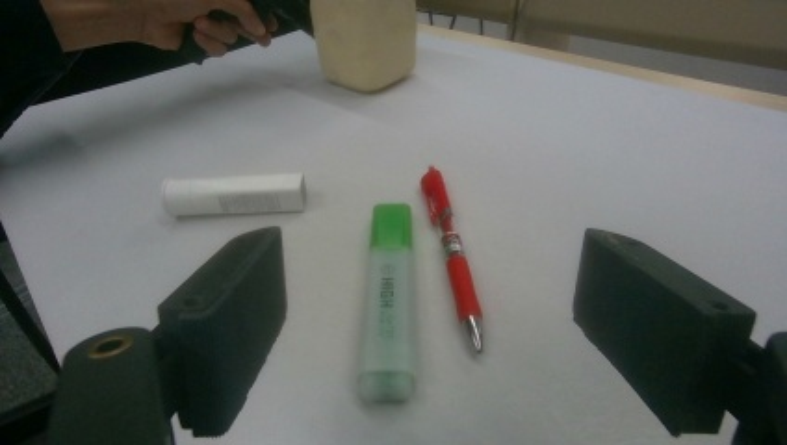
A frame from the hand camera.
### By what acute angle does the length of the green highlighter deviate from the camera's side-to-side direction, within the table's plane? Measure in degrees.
About 89°

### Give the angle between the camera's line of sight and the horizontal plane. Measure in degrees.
About 41°

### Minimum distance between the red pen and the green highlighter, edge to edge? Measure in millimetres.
About 14 mm

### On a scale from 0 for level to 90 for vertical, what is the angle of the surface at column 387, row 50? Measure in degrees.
About 89°

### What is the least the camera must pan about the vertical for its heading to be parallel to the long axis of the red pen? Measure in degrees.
About 3°

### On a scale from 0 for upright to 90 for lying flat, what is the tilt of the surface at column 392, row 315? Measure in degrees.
About 88°

